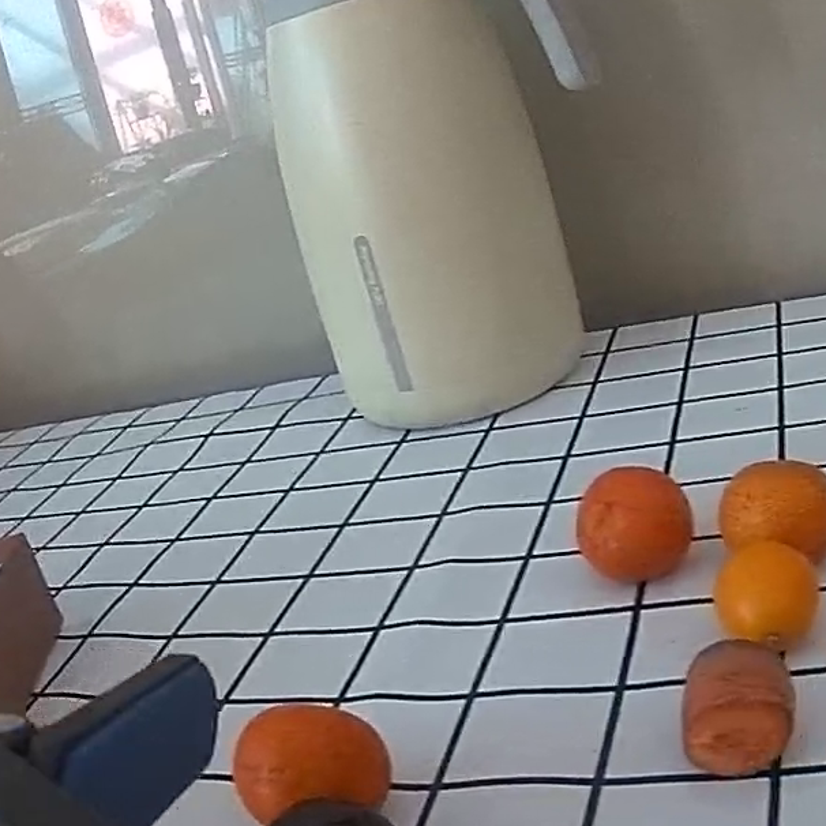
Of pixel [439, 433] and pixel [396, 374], pixel [439, 433] is lower.
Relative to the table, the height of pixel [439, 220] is 10.0 cm.
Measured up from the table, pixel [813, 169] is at 6.3 cm.
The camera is 18.7 cm above the table.
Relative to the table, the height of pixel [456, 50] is 17.4 cm.
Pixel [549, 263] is 5.9 cm above the table.
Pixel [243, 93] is 18.2 cm above the table.
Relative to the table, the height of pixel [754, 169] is 6.8 cm.
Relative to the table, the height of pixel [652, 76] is 13.1 cm.
